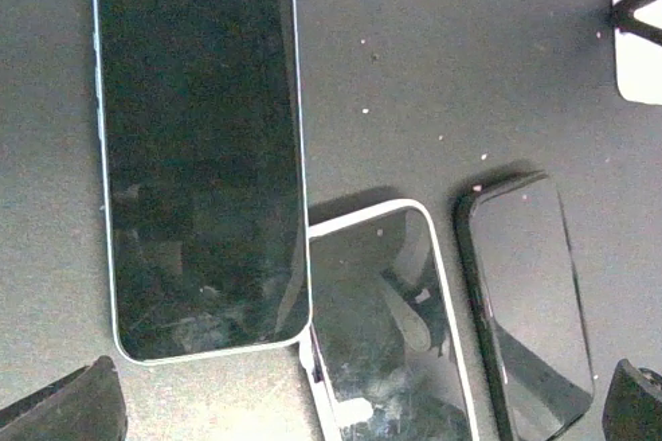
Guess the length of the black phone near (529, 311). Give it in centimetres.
Based on the photo, the length of the black phone near (529, 311) is estimated at 16.0 centimetres.
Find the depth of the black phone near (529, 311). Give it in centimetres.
The black phone near (529, 311) lies at roughly 29.6 centimetres from the camera.
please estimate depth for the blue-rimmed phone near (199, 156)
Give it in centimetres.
Seen from the camera, the blue-rimmed phone near (199, 156) lies at a depth of 19.3 centimetres.
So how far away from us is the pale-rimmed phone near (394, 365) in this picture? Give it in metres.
The estimated depth of the pale-rimmed phone near (394, 365) from the camera is 0.241 metres.
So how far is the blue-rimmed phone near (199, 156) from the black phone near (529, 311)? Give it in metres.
The estimated distance from the black phone near (529, 311) to the blue-rimmed phone near (199, 156) is 0.200 metres.
